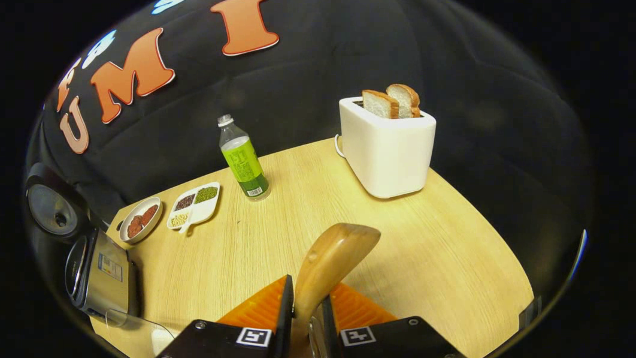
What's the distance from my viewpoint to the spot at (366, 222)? 0.292 m
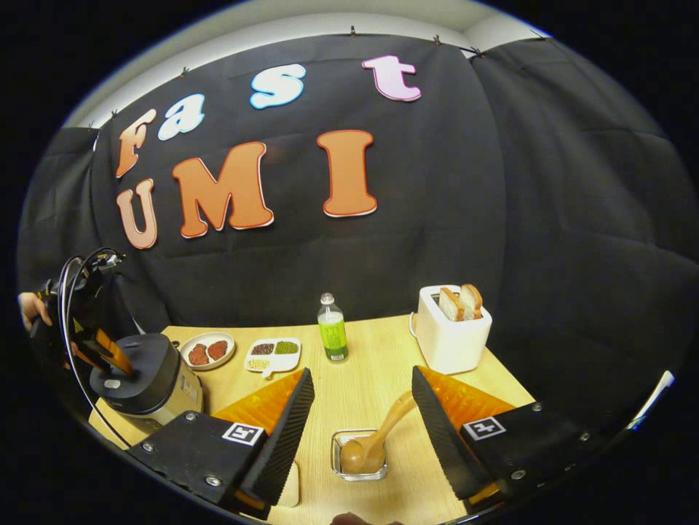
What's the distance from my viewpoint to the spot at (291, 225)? 0.672 m
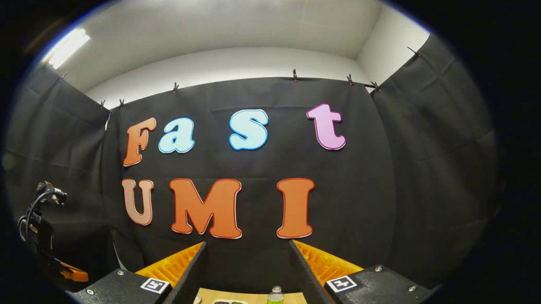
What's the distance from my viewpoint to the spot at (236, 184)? 0.669 m
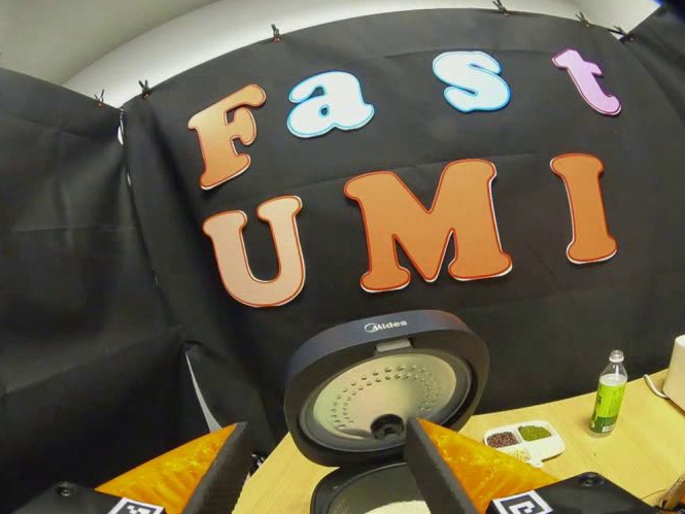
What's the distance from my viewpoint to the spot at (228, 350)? 0.985 m
